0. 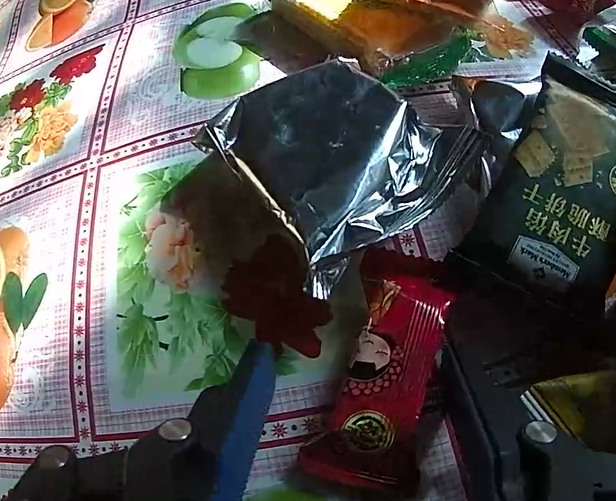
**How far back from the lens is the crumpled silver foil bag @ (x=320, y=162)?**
12.9 centimeters

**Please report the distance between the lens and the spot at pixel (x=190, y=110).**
18.0 centimeters

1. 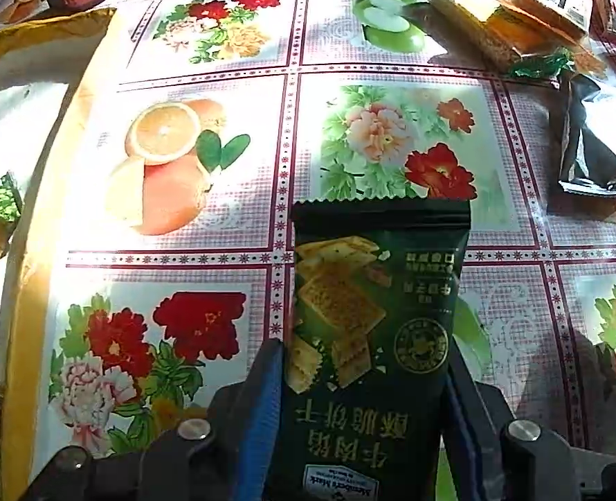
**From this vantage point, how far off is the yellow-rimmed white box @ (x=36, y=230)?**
15.8 centimeters

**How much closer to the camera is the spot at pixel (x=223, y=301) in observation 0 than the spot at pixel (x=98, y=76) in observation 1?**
7.1 centimeters

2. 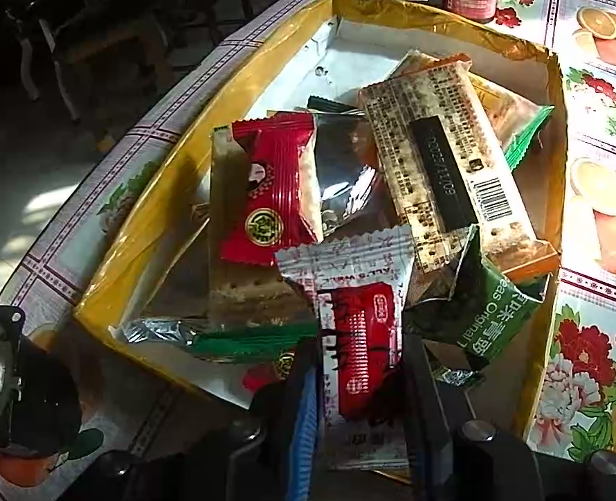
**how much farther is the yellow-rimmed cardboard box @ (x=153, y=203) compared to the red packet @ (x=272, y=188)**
4.1 centimeters

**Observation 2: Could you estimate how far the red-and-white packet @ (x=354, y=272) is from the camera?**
11.5 centimeters

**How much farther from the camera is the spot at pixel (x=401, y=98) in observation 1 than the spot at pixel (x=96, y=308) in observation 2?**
5.0 centimeters

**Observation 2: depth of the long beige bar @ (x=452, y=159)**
18.0 centimeters

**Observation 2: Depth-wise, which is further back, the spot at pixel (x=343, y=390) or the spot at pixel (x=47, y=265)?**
the spot at pixel (x=47, y=265)

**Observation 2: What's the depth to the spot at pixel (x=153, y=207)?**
19.8 centimeters

